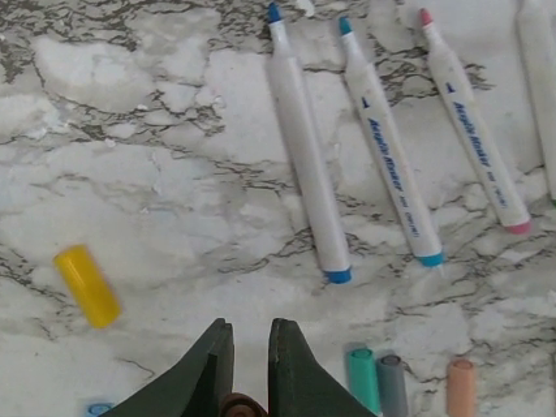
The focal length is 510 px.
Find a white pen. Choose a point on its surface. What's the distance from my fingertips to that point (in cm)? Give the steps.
Where the fingertips would meet: pixel (253, 331), depth: about 14.9 cm
White pen: pixel (297, 123), depth: about 20.0 cm
Forward = object depth - fingertip depth = 20.0 - 14.9 = 5.1 cm
Right of the fingertips: about 1.5 cm
Down from the fingertips: about -7.5 cm
Distance = sqrt(forward^2 + right^2 + down^2) = sqrt(5.1^2 + 1.5^2 + (-7.5)^2) = 9.2 cm
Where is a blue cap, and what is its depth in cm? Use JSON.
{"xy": [335, 276], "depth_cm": 21.6}
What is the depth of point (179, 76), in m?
0.188
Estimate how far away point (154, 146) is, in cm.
19.1
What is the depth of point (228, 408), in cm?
10.9
